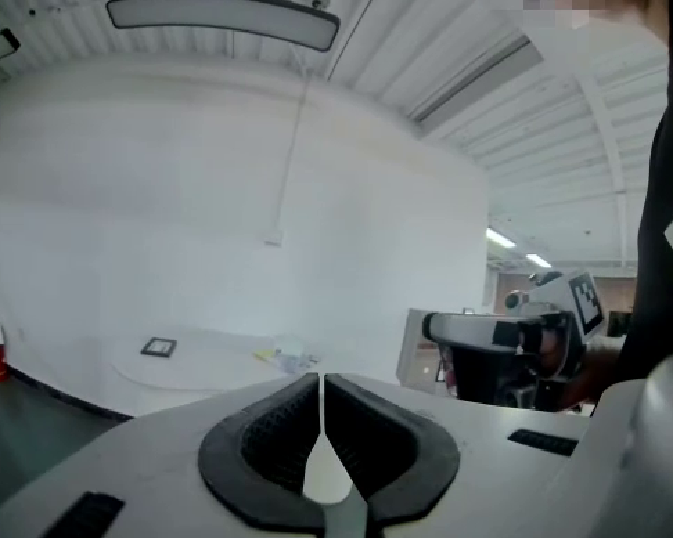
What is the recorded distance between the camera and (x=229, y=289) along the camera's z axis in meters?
1.047

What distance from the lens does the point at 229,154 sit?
103.5 centimetres

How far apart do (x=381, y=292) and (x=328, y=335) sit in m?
0.447

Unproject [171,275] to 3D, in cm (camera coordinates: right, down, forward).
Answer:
(-89.2, 3.4, 93.1)

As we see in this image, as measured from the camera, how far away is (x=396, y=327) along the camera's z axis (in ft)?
4.703

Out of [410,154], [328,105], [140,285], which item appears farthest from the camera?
[410,154]

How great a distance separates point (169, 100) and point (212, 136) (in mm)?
453

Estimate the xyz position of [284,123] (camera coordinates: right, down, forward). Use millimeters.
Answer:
(-308, -928, 1148)

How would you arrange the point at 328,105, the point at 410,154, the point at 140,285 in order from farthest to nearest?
the point at 410,154 → the point at 328,105 → the point at 140,285

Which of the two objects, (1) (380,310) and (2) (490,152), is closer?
(1) (380,310)

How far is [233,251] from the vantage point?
1055 mm

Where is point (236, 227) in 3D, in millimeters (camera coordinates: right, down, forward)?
(-549, -234, 1060)

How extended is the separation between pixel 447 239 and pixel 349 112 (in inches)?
48.03

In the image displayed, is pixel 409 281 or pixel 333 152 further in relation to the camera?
pixel 409 281

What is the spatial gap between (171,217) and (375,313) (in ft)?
4.511

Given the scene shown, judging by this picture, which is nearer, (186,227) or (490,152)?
(186,227)

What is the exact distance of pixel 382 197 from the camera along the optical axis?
1.388m

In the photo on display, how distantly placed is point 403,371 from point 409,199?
48.69 inches

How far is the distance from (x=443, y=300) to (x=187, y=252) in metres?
1.813

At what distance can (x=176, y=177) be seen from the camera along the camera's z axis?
3.054ft

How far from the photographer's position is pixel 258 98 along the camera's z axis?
3.551 ft

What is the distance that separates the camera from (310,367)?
2.670 feet

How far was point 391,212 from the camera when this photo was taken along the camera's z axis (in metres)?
1.410
